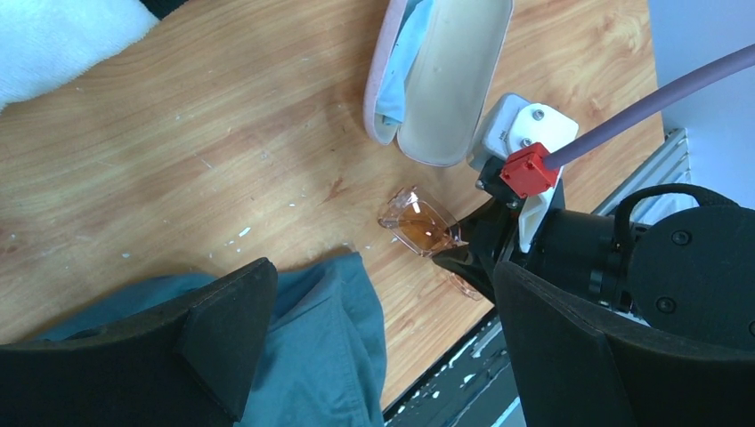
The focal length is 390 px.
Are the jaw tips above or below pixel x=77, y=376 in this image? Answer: Above.
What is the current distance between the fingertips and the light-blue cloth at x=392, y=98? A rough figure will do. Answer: 16 centimetres.
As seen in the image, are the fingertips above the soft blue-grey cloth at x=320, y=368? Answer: Yes.
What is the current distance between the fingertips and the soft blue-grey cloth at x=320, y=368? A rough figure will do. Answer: 17 centimetres.
